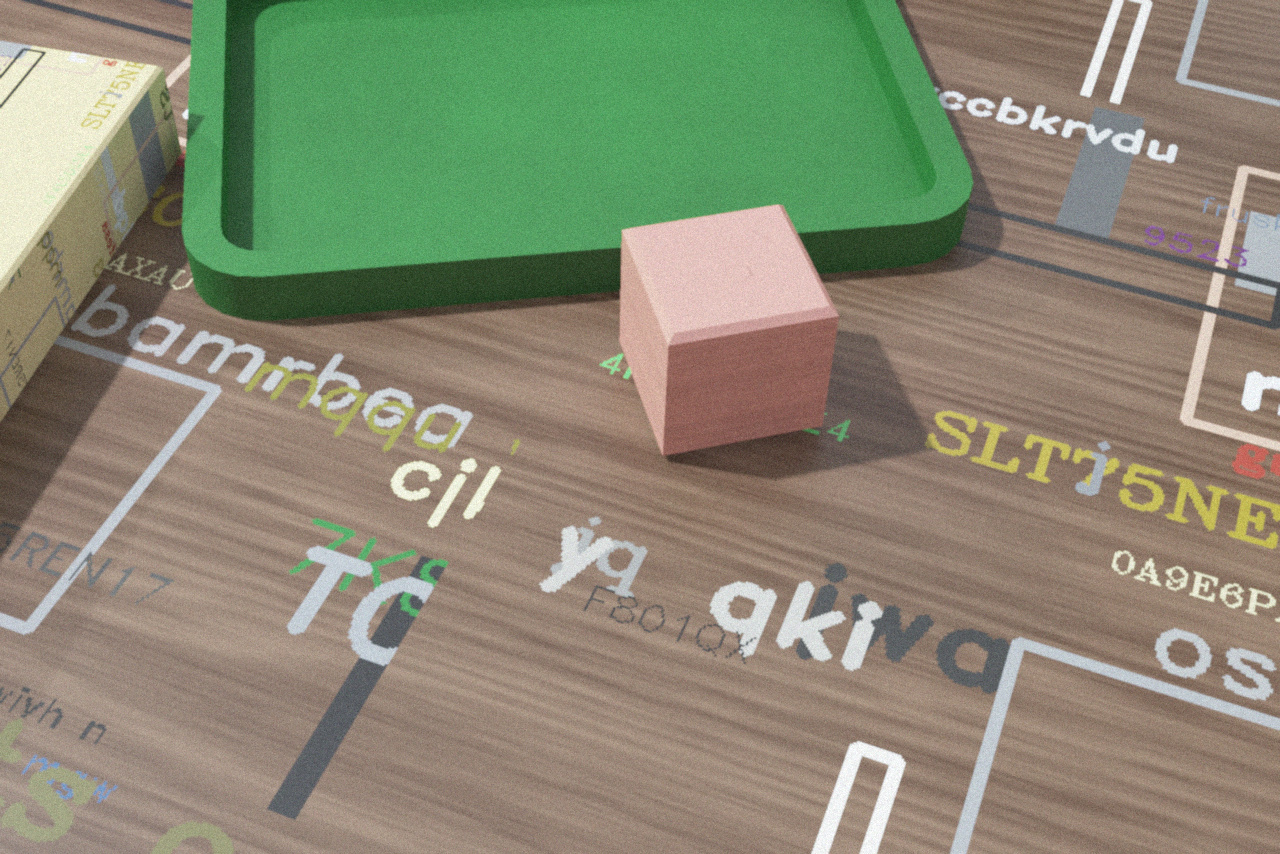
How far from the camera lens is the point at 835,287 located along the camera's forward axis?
326mm

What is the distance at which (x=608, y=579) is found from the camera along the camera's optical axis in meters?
0.277

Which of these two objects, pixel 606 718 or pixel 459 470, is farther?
pixel 459 470

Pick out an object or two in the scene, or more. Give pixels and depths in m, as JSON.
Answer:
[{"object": "block", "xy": [725, 328], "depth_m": 0.276}]

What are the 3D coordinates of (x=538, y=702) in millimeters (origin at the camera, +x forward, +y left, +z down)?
(260, 16, 42)

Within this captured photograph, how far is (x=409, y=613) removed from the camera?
0.271m

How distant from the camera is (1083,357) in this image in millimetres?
315

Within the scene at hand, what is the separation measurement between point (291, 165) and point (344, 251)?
1.55 inches

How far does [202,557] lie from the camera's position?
27.8cm

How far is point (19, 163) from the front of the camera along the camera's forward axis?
0.311 metres

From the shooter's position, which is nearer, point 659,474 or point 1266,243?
point 659,474

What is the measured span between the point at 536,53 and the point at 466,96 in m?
0.022

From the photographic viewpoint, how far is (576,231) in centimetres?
31.9

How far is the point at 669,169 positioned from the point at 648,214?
0.049ft

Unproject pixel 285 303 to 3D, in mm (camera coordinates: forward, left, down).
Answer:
(314, 66, -23)

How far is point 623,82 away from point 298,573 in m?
0.142

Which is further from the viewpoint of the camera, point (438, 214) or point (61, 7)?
point (61, 7)

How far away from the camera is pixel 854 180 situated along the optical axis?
34.4 centimetres
